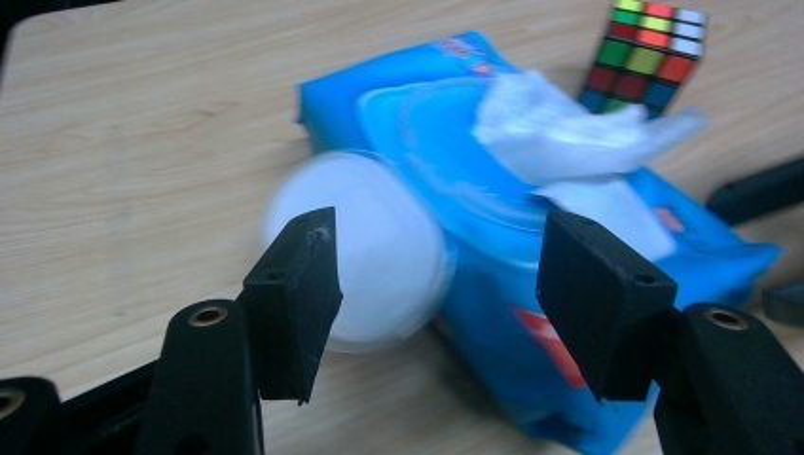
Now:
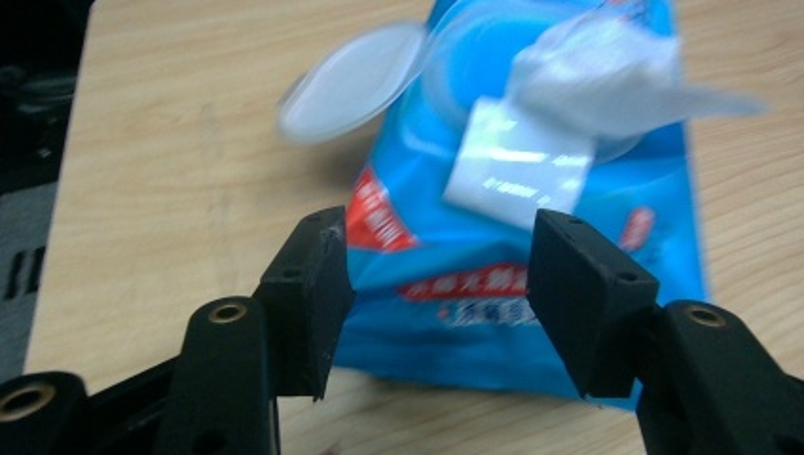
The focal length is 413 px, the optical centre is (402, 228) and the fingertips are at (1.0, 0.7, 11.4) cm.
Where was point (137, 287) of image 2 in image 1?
[39, 290]
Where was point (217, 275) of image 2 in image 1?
[113, 277]
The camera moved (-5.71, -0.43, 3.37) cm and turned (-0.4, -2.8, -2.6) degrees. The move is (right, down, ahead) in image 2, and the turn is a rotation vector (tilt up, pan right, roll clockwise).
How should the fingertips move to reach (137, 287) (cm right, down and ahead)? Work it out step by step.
Match in image 1: (39, 290)
Lens distortion: small
Corrected for the turn = (39, 290) rotated by (0.4, 2.8, 2.6) degrees = (71, 269)
Parallax in x = 71 − 137 = -66 px
Pixels from centre = 71 − 402 = -331 px
Depth = (focal length × move right − pixels from centre × move ahead) / parallax = (413 × (-5.71) − (-331) × 3.37) / (-66) = (-2358.23 − (-1115.47)) / (-66) = -1242.76 / (-66) = 18.8 cm
Right of the camera = (x − centre x) × depth / focal length = (137 − 402) × 18.8 / 413 = -12.1 cm
Down from the camera = (y − centre y) × depth / focal length = (287 − 228) × 18.8 / 413 = 2.7 cm
Offset = (right, down, depth) − fingertips = (-12.1, 2.7, 18.8) − (1.0, 0.7, 11.4) = (-13.1, 2.0, 7.4) cm
Would closing now pinch that exact spot? no
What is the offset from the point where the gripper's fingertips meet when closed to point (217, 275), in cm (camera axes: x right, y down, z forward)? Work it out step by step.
Match in image 1: (113, 277)
Lens distortion: small
Corrected for the turn = (113, 277) rotated by (0.4, 2.8, 2.6) degrees = (141, 260)
Parallax in x = 141 − 217 = -76 px
Pixels from centre = 141 − 402 = -261 px
Depth = (focal length × move right − pixels from centre × move ahead) / parallax = (413 × (-5.71) − (-261) × 3.37) / (-76) = (-2358.23 − (-879.57)) / (-76) = -1478.66 / (-76) = 19.5 cm
Right of the camera = (x − centre x) × depth / focal length = (217 − 402) × 19.5 / 413 = -8.7 cm
Down from the camera = (y − centre y) × depth / focal length = (275 − 228) × 19.5 / 413 = 2.2 cm
Offset = (right, down, depth) − fingertips = (-8.7, 2.2, 19.5) − (1.0, 0.7, 11.4) = (-9.7, 1.5, 8.1) cm
Would closing now pinch that exact spot? no
